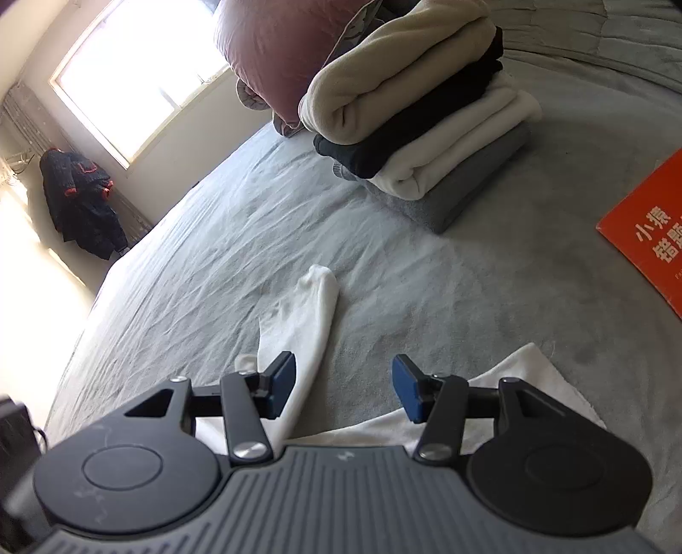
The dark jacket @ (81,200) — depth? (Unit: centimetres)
186.7

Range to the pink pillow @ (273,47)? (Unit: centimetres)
57.1

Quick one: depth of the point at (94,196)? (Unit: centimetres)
194.8

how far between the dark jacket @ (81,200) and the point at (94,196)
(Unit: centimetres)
12.8

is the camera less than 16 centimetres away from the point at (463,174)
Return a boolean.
false

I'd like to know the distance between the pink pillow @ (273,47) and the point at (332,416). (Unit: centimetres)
75.1

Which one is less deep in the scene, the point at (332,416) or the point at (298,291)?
point at (332,416)

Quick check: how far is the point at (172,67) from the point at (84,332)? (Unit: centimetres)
216.4

